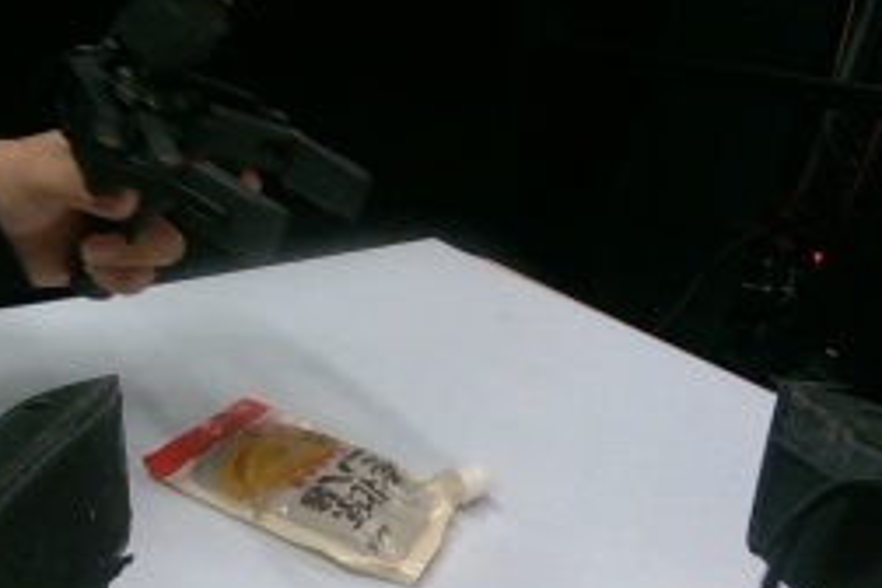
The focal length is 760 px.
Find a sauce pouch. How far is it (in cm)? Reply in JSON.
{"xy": [320, 491], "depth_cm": 38.1}
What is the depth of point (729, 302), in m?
1.70
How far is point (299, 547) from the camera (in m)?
0.37
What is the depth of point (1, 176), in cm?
33.7
